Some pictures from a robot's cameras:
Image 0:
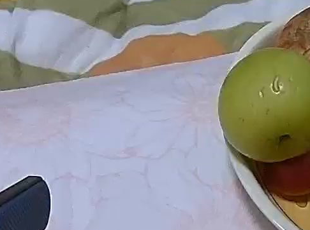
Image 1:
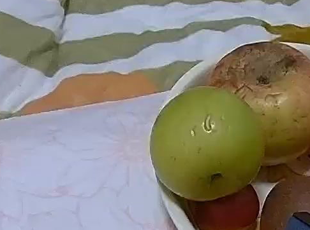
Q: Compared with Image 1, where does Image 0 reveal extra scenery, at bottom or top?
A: bottom
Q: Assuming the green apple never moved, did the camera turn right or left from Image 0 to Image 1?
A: right
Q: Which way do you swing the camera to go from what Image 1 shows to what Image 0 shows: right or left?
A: left
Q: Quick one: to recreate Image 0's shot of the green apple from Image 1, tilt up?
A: no
